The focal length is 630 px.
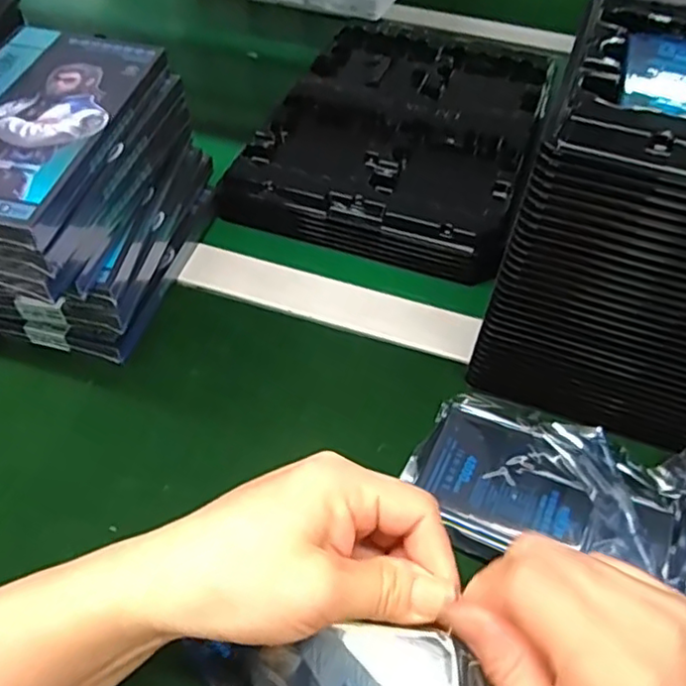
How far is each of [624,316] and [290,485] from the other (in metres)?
0.20

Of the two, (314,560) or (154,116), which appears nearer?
(314,560)

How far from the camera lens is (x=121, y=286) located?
37.2 cm

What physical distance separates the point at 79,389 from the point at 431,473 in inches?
8.69

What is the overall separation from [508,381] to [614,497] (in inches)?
3.41

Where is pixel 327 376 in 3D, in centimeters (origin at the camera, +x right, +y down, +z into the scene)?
(-1.0, 2.1, 40.8)

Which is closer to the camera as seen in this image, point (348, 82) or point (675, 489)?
point (675, 489)

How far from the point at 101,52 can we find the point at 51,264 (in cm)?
15.7

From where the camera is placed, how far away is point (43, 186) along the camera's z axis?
305 mm

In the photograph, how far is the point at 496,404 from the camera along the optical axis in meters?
0.36

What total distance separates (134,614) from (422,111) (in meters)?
0.44

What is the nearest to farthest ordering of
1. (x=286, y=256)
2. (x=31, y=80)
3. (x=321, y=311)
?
(x=31, y=80), (x=321, y=311), (x=286, y=256)

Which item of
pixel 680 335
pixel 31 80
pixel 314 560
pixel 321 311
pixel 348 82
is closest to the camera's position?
pixel 314 560

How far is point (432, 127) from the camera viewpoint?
1.718 ft

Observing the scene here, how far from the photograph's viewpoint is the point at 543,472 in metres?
0.34

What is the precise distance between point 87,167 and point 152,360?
13.3 centimetres

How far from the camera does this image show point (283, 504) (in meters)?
0.23

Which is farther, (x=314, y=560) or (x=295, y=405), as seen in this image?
(x=295, y=405)

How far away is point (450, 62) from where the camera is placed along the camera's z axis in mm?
589

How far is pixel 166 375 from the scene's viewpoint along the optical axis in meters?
0.40

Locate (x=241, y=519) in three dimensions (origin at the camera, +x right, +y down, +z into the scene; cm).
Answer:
(-3.6, 6.3, 22.5)

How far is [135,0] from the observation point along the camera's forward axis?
0.76 meters

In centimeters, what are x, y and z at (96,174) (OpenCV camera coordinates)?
(-13.0, -8.8, 33.2)
